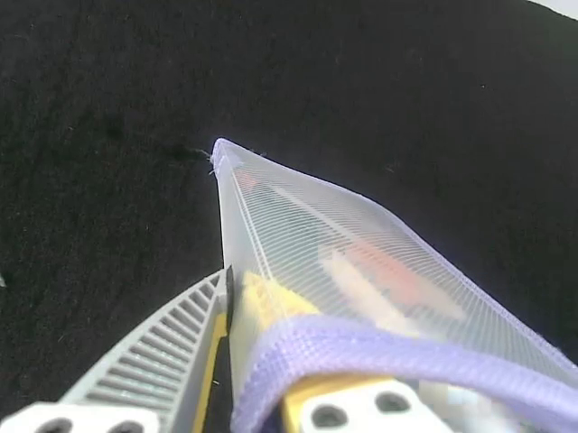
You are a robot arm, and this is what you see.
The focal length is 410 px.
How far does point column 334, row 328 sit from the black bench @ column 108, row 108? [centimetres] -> 23.0 cm.
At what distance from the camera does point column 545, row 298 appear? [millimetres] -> 320 mm.
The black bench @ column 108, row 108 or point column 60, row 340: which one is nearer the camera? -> Point column 60, row 340.
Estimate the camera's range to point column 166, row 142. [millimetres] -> 274 mm.
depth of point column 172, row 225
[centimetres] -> 26.3 cm.
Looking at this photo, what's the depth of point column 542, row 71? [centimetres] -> 36.6 cm.
